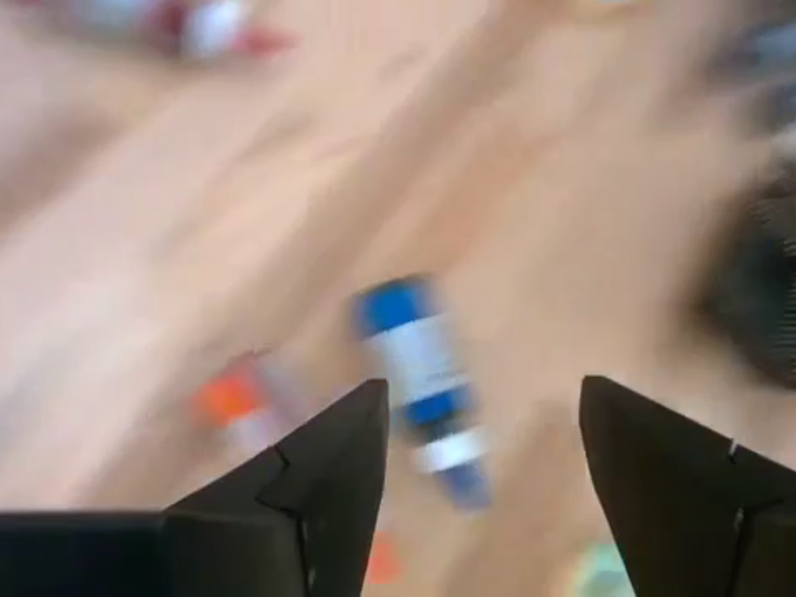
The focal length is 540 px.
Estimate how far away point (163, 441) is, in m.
0.24
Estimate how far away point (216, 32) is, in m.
0.27
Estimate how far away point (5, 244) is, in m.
0.24
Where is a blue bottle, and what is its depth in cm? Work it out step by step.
Location: (400, 320)
Endpoints: (386, 284), (478, 508)
Apparent span = √((478 - 386)² + (508 - 284)²) = 242 px
Physical span ≈ 12.9 cm
Distance from the camera = focal length × physical span / apparent span = 540 × 12.9 / 242 = 28.8 cm
